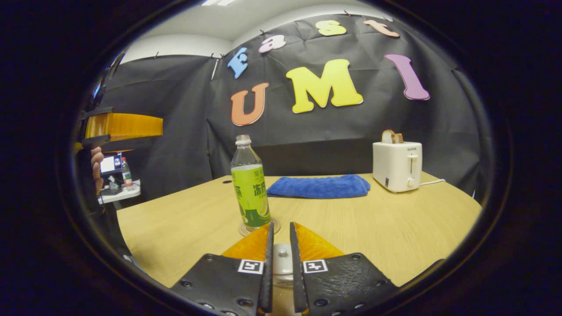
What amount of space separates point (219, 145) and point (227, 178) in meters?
0.32

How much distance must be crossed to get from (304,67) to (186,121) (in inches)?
35.26

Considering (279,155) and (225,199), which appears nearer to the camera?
(225,199)

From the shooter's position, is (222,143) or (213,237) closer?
(213,237)

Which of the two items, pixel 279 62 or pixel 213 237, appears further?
pixel 279 62

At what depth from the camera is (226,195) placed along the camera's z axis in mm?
515

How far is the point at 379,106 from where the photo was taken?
41.9cm

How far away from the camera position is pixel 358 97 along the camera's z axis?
46.1 cm

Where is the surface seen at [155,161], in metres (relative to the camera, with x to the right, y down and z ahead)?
(-0.906, -0.082, 0.781)

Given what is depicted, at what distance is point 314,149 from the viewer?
2.071 ft

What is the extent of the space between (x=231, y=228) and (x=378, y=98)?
27.70 inches

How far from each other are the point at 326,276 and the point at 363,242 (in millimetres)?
178

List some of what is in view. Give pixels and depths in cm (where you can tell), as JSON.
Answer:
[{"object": "coaster", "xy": [276, 226]}, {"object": "counter", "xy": [373, 232], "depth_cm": 19.1}, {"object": "blue cloth", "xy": [318, 186], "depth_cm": 46.1}]

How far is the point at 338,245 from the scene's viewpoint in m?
0.18

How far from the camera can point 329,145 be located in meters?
0.59

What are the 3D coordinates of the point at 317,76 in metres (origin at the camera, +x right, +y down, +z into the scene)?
(0.190, -0.519, 0.536)

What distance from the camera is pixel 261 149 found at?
78.1 centimetres

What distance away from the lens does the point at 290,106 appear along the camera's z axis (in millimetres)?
656
